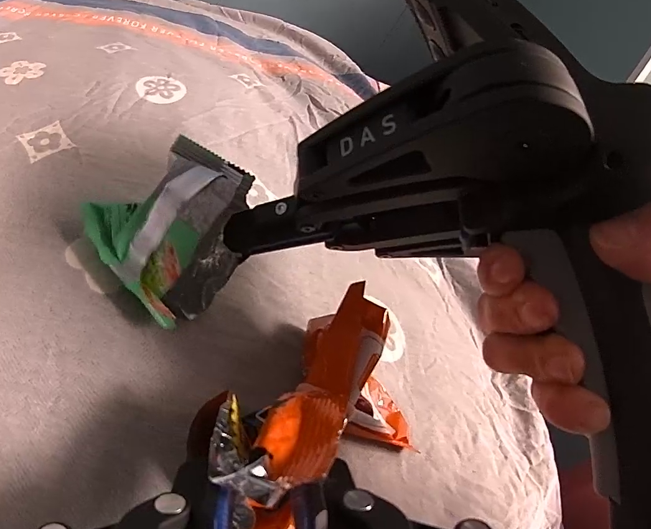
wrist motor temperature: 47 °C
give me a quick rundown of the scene A hand on the right holds a black gripper device over a grey patterned cloth. Several crumpled wrappers lie on the cloth, with a shiny bunch near the jaws at the bottom edge. The wall behind is a dull blue-green.
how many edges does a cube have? 12 edges
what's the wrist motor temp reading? 47 °C
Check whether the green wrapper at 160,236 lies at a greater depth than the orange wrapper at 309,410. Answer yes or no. yes
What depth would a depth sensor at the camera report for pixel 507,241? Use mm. 111 mm
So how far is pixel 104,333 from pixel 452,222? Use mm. 145 mm
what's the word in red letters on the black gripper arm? The word on it is DAS, but the letters are light grey or white, not red.
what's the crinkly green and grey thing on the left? a crumpled snack wrapper
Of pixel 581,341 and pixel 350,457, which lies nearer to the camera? pixel 581,341
